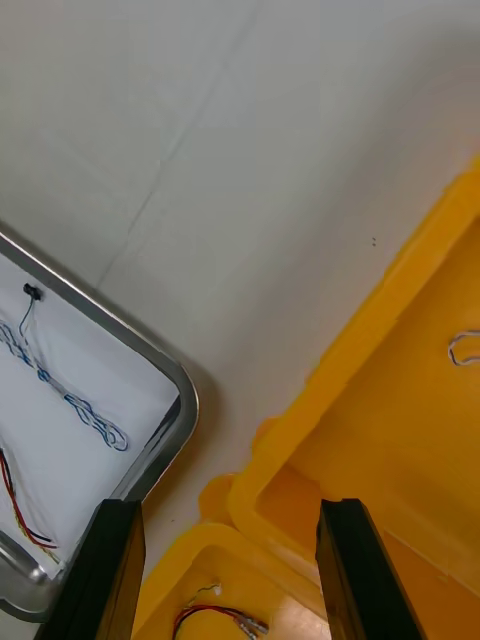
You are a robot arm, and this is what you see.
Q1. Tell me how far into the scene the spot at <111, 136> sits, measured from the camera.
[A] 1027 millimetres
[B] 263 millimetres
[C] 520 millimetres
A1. B

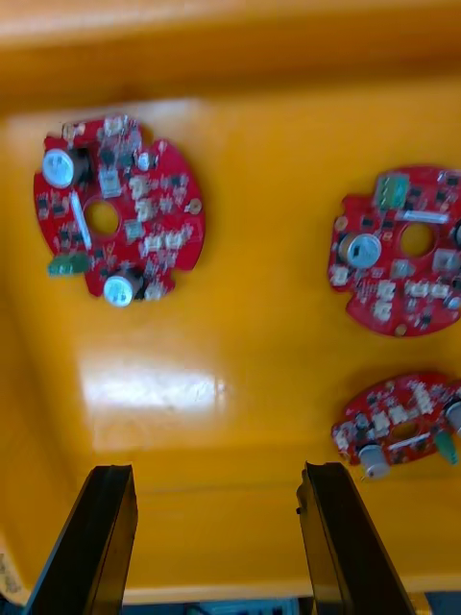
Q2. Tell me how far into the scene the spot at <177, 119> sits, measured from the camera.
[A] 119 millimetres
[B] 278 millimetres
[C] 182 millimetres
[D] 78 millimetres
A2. C

